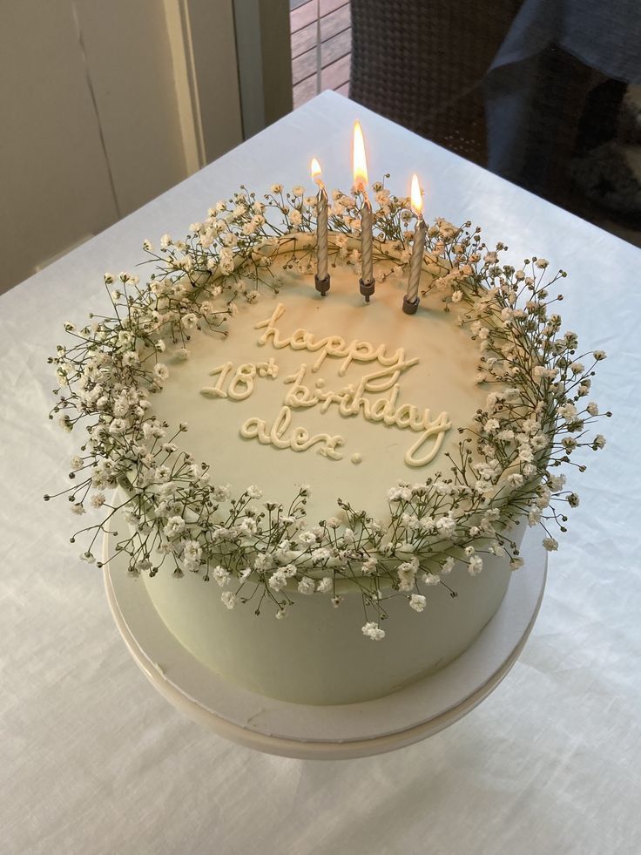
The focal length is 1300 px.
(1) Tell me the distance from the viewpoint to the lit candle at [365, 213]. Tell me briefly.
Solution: I'd estimate 0.664 meters.
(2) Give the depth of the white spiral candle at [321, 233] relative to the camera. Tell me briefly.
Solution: Maybe 0.685 meters.
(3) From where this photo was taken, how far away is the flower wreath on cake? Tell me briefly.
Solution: Roughly 0.598 meters from the viewpoint.
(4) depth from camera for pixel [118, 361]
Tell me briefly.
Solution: The depth is 0.665 meters.
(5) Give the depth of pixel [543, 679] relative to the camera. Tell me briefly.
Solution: Maybe 0.742 meters.
